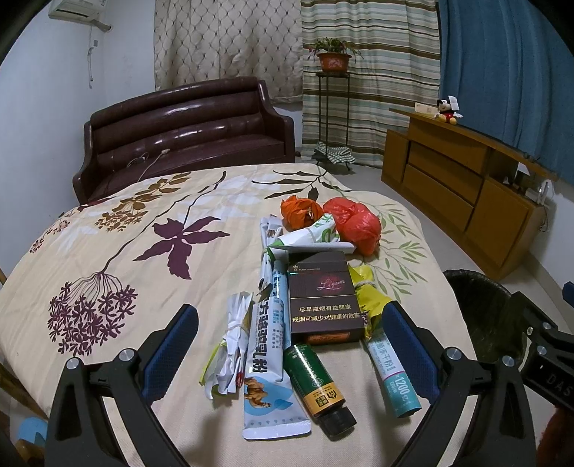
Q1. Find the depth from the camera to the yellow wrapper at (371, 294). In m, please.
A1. 0.171

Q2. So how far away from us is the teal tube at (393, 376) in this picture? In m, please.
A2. 0.119

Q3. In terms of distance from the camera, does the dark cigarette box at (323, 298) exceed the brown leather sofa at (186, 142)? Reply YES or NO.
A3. NO.

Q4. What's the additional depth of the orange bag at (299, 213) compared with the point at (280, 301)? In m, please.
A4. 0.095

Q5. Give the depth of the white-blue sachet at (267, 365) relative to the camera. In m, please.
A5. 0.127

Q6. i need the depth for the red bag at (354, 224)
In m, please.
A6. 0.237

